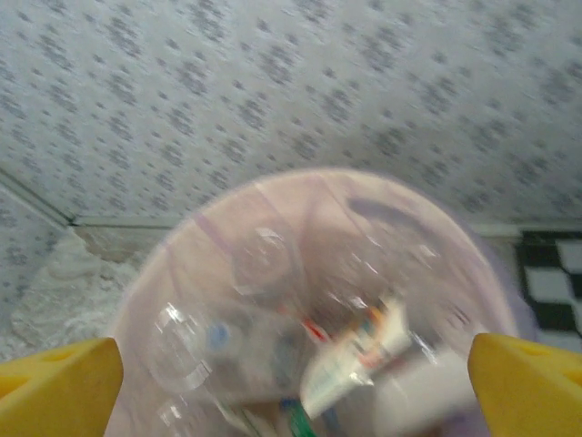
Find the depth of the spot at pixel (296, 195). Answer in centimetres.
~30.3 centimetres.
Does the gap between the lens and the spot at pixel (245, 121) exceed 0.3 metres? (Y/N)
Y.
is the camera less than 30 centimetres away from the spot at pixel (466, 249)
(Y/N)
Y.
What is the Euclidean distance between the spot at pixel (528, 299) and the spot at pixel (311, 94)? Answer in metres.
~0.361 metres.
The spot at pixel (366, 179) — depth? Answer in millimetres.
~270 millimetres.
